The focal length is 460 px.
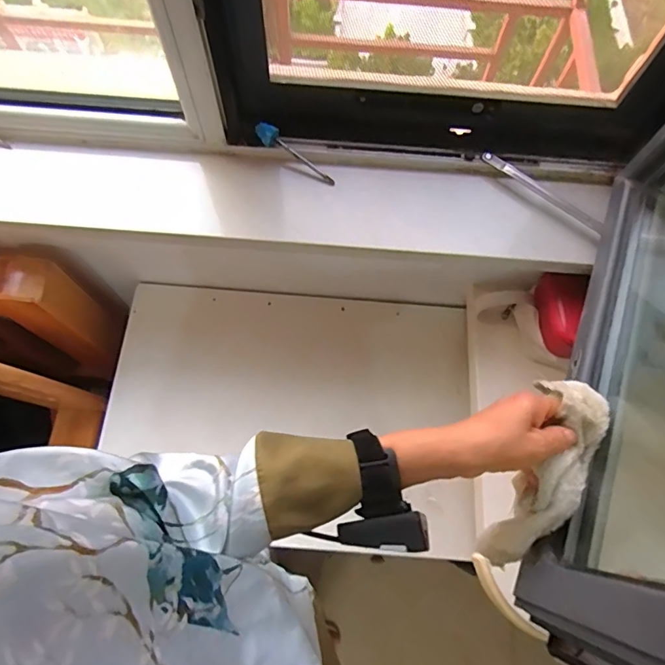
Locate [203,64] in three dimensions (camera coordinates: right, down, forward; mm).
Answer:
(-147, -304, 521)

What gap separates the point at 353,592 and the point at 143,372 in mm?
960

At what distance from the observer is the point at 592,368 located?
468 millimetres

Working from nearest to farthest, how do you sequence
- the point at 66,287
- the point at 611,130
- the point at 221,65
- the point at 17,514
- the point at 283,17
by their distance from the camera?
the point at 17,514, the point at 221,65, the point at 611,130, the point at 66,287, the point at 283,17

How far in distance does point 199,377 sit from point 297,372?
163 millimetres

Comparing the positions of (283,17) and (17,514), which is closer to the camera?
(17,514)

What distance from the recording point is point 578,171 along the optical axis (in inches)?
24.52

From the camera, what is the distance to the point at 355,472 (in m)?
0.36

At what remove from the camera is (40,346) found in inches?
36.86

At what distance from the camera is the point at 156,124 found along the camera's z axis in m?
0.59

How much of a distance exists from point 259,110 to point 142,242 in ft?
0.77

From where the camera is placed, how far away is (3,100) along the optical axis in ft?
1.95

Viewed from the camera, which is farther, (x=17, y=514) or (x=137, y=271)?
(x=137, y=271)

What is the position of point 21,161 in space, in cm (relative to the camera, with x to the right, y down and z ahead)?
(-45.7, -25.0, 67.1)

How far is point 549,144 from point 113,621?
2.306ft

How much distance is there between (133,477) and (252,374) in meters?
0.48

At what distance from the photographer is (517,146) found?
0.64m

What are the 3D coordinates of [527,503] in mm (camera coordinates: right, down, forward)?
(173, 152, 408)

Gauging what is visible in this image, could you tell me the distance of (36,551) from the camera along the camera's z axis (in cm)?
21.1

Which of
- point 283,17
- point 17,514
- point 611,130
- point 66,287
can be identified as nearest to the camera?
point 17,514

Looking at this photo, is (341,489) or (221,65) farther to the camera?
(221,65)

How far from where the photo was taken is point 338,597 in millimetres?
1305

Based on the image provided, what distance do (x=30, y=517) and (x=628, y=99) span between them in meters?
0.74
